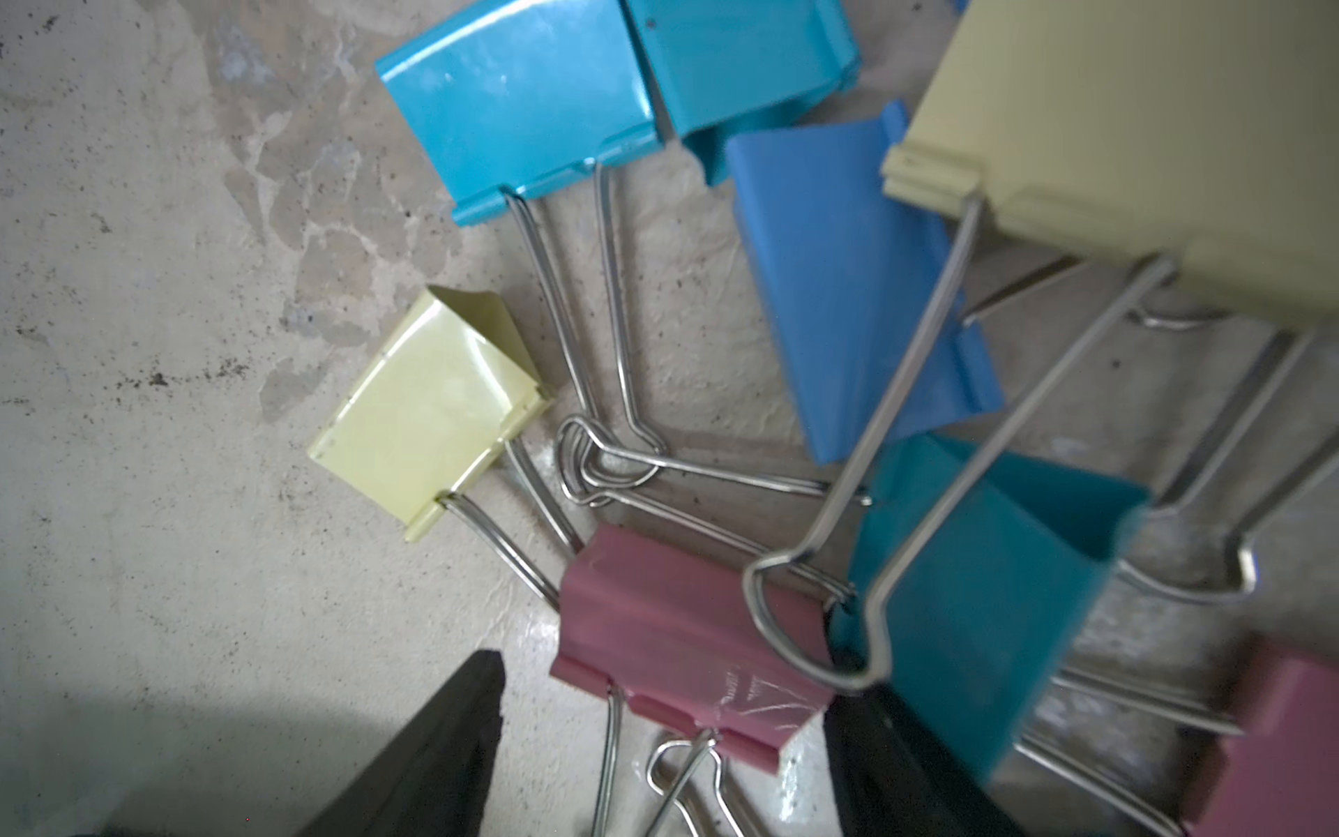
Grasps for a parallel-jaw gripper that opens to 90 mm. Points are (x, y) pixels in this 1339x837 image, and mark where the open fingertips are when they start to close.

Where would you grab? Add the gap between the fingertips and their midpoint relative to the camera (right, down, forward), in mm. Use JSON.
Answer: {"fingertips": [[402, 286], [552, 509]], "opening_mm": 66, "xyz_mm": [-46, -5, 116]}

